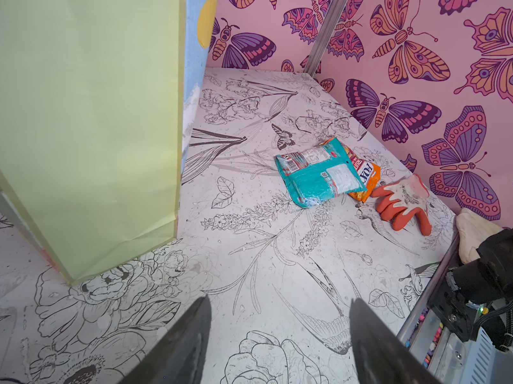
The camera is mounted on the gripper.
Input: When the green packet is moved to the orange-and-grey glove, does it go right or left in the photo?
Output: right
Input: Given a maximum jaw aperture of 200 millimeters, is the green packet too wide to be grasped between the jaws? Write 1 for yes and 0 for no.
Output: 0
